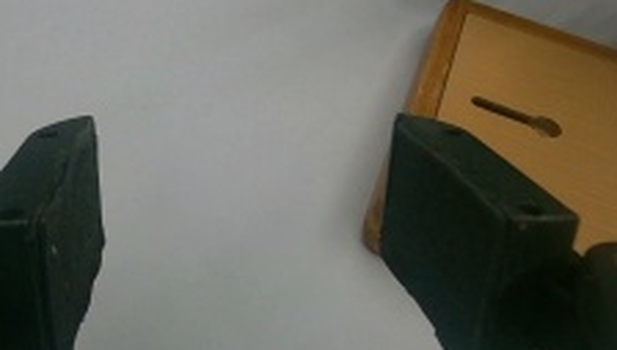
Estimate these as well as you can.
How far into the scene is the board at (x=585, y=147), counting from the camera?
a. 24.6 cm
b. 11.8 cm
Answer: a. 24.6 cm
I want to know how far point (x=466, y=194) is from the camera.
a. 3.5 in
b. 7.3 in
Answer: a. 3.5 in
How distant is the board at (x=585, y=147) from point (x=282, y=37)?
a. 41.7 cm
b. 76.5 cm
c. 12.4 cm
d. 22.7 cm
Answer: c. 12.4 cm
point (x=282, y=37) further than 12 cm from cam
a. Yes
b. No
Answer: a. Yes
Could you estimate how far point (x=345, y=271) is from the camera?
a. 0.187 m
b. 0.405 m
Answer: a. 0.187 m
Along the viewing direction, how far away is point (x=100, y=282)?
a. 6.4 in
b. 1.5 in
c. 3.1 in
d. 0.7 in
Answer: a. 6.4 in
